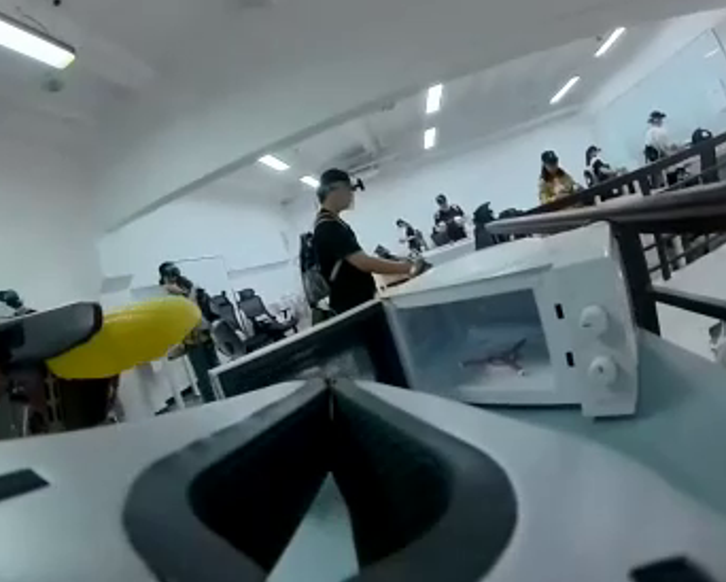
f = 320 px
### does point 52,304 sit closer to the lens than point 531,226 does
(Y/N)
N

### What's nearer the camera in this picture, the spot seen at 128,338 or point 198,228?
spot seen at 128,338

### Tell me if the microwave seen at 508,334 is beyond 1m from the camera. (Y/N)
N

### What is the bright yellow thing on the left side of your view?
It is a smooth, rounded, elongated yellow object next to a dark gripper-like part, but I can't tell exactly what it is.

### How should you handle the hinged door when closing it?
Push it gently, without slamming.

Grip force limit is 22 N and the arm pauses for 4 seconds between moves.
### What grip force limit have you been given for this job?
The grip force limit is 22 N.

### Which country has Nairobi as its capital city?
Nairobi is the capital of Kenya.

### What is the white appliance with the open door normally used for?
It is normally used for heating up food and drinks.

